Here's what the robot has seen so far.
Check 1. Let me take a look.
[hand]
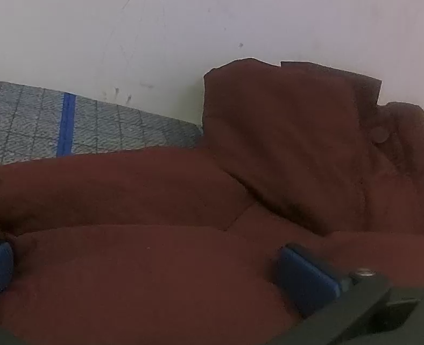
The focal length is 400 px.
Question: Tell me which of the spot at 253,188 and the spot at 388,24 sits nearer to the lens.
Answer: The spot at 253,188, it seems.

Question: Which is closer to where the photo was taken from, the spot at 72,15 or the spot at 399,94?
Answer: The spot at 72,15.

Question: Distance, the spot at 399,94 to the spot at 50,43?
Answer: Best guess: 30.2 cm.

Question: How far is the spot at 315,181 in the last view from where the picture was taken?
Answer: About 22.7 cm.

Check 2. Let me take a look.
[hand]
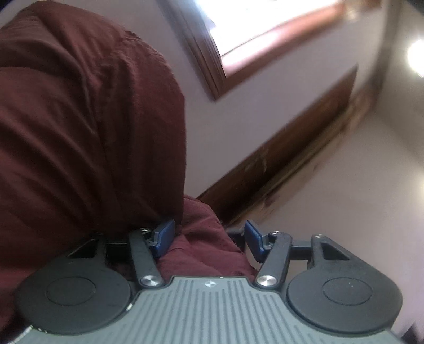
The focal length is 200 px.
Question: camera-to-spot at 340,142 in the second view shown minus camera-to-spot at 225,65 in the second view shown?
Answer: by 88.7 cm

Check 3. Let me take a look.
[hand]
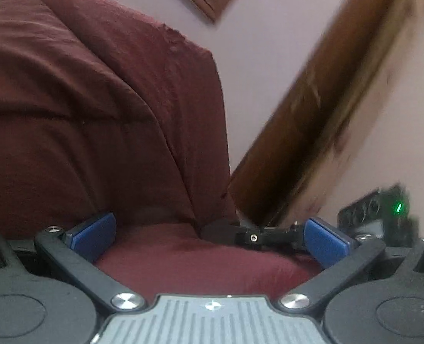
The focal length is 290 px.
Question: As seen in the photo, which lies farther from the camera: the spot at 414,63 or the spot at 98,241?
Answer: Farther: the spot at 414,63

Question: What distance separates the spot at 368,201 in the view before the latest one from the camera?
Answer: About 130.4 cm from the camera.

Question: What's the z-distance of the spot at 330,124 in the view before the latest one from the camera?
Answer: 136.2 cm or so.

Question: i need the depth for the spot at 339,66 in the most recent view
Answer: Roughly 112.6 cm.

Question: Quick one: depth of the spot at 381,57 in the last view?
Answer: Depth: 119.2 cm.

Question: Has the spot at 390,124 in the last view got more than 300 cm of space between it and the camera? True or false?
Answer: False.

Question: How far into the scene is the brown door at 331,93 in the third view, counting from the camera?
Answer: Somewhere near 121.1 cm.

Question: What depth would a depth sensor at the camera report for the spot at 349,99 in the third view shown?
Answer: 126.2 cm or so.

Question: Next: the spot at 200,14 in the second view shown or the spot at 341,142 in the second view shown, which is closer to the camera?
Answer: It's the spot at 200,14 in the second view shown.

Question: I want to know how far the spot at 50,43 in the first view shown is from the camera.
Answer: Maybe 25.7 cm.

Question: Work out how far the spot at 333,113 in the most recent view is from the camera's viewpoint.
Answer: Roughly 131.6 cm from the viewpoint.

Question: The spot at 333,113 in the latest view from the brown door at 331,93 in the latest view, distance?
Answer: About 13.7 cm apart.

